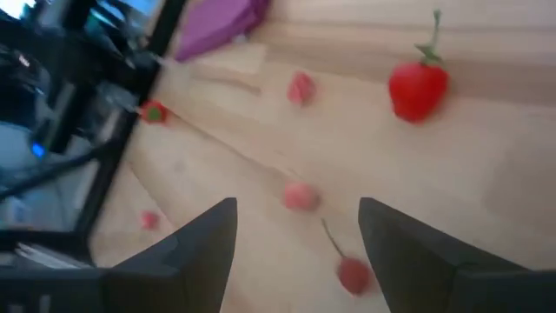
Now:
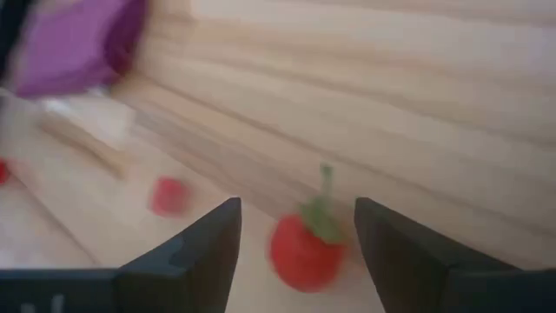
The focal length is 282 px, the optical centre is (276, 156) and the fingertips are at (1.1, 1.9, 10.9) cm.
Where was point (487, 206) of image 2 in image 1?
out of view
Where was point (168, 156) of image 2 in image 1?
[297, 66]
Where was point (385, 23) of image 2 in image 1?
out of view
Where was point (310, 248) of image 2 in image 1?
[423, 77]
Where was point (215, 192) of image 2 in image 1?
[338, 79]
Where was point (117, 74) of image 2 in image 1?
[258, 20]
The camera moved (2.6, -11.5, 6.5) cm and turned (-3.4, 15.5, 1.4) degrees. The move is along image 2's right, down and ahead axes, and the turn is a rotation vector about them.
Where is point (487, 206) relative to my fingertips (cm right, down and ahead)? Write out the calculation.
Match in image 1: out of view, so can't triangulate
Estimated depth ~ 13.0 cm
Right of the camera ~ 9.9 cm
Down from the camera ~ 2.3 cm
Offset = (right, down, depth) - fingertips = (9.9, 2.3, 13.0) - (1.1, 1.9, 10.9) = (8.8, 0.4, 2.1) cm
Between the fingers? no
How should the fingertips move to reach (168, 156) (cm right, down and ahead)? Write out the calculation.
Match in image 1: (297, 66)
Lens distortion: small
Corrected for the turn = (297, 66) rotated by (3.4, -15.5, -1.4) degrees = (217, 46)
Disparity in y = 46 - 156 = -110 px
Pixels from centre = 46 - 156 = -110 px
Depth = (focal length * move down - pixels from centre * move ahead) / disparity = (282 * (-11.5) - (-110) * 6.5) / (-110) = (-3243 - (-715)) / (-110) = -2528 / (-110) = 23.0 cm
Right of the camera = (x - centre x) * depth / focal length = (168 - 276) * 23.0 / 282 = -8.8 cm
Down from the camera = (y - centre y) * depth / focal length = (156 - 156) * 23.0 / 282 = 0.0 cm
Offset = (right, down, depth) - fingertips = (-8.8, 0.0, 23.0) - (1.1, 1.9, 10.9) = (-9.9, -1.9, 12.1) cm
Between the fingers? no
